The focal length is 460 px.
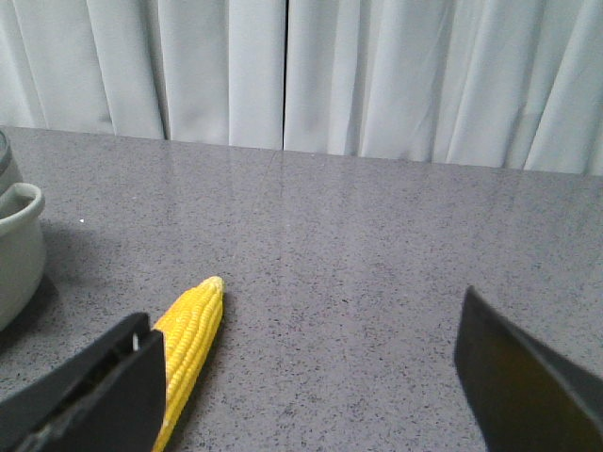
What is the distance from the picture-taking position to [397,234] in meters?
0.565

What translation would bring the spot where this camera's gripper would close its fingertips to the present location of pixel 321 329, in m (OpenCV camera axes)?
(0.018, 0.072, 0.306)

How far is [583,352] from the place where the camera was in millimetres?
414

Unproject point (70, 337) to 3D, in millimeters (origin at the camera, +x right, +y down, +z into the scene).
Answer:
(-195, 105, 400)

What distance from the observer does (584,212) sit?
639 mm

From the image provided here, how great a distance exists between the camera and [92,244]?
0.517 m

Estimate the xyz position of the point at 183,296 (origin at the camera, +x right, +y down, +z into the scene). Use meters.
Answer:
(-0.098, 0.069, 0.394)

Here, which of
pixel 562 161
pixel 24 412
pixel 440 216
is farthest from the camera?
pixel 562 161

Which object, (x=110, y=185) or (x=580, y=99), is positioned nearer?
(x=110, y=185)

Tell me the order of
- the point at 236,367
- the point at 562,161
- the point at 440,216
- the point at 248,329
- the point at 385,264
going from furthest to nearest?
the point at 562,161
the point at 440,216
the point at 385,264
the point at 248,329
the point at 236,367

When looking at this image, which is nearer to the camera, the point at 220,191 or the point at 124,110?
the point at 220,191

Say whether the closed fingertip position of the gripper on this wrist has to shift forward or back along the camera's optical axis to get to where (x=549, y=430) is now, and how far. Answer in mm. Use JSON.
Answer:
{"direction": "back", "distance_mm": 41}

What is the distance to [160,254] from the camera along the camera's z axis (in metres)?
0.508

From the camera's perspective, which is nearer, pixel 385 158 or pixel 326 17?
pixel 326 17

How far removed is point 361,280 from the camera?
1.594ft

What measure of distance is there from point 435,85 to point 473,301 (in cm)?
64.2

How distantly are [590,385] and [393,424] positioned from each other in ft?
0.970

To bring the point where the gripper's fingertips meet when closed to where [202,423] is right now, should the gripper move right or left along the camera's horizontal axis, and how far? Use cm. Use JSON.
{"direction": "left", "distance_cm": 7.2}

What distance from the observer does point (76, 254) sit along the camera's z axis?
500 millimetres

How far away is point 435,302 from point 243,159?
15.49 inches

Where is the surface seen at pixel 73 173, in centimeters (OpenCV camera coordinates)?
(-31.9, -5.9, 66.3)

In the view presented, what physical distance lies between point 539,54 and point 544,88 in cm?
5.3

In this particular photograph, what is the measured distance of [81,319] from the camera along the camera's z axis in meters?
0.418

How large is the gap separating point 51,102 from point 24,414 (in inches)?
32.22

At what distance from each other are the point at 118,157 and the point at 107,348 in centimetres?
67.9

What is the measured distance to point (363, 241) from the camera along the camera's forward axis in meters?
0.549

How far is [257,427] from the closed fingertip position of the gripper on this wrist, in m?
0.252
